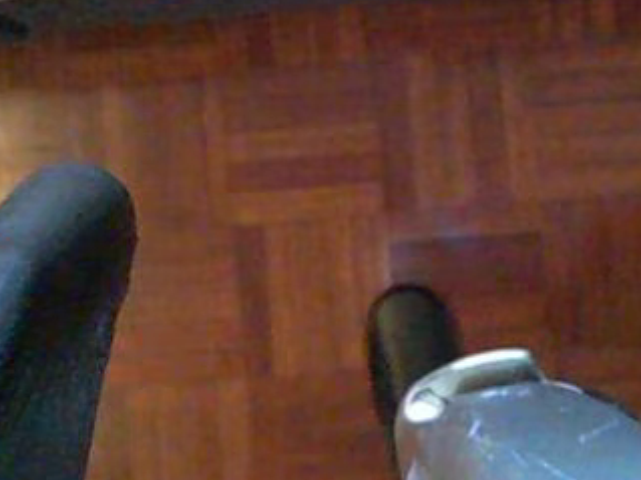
(1) What's the z-distance of the surface at [197, 258] from the camera? Use centimetres. Format: JSON
Solution: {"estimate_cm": 67.4}
(2) How far apart are the surface at [623, 428] and the surface at [314, 39] in real space, point to point? Use centimetres. Format: JSON
Solution: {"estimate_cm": 47.4}
(3) I want the depth gap: how far behind the surface at [623, 428] is the surface at [344, 458]? Use centimetres. Format: JSON
Solution: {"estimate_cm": 45.3}
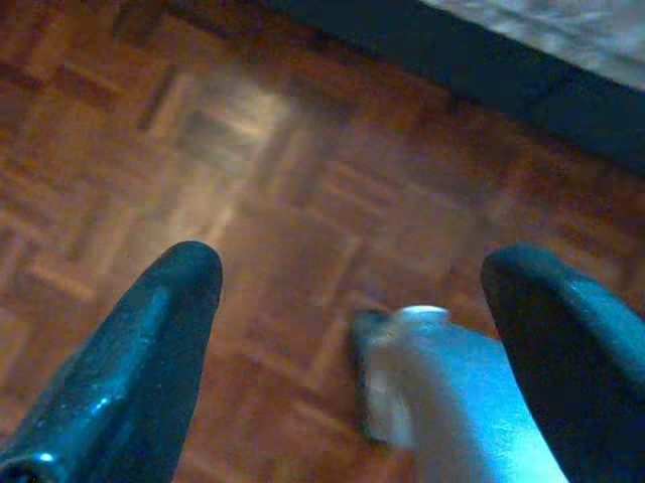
(4) What's the z-distance of the surface at [280, 117] from the camera? Use centimetres. Format: JSON
Solution: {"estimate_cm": 67.4}
(5) How far apart are the surface at [279, 447] and the surface at [280, 117] in real space, point to point? Use centimetres. Format: JSON
Solution: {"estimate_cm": 54.8}
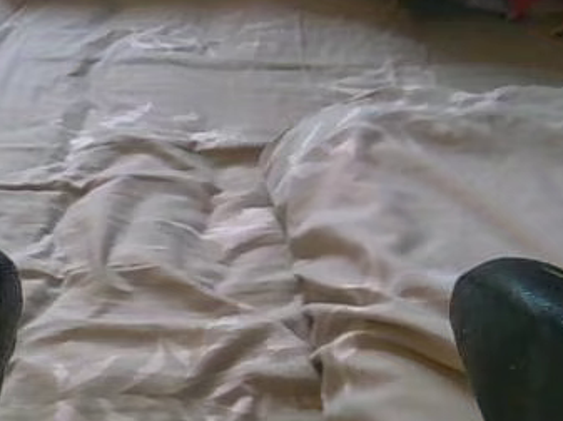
(6) What's the z-distance of the surface at [540, 109] from the camera? Use centimetres. Format: JSON
Solution: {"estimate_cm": 57.5}
(7) How far apart are the surface at [303, 229] and the surface at [408, 52] in real space, point to point? Use centimetres. Format: JSON
Solution: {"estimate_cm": 44.2}
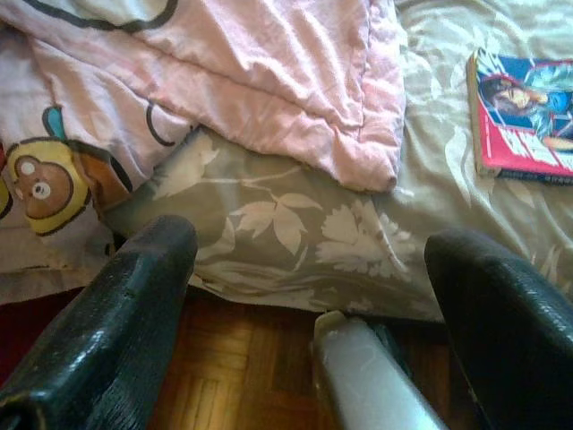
(8) What's the z-distance of the surface at [200, 20] from the camera? Use centimetres. Format: JSON
Solution: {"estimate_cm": 33.1}
(9) How far apart are the surface at [476, 98] and the surface at [226, 221] in real space, point to point? Use centimetres. Format: JSON
Solution: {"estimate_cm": 27.4}
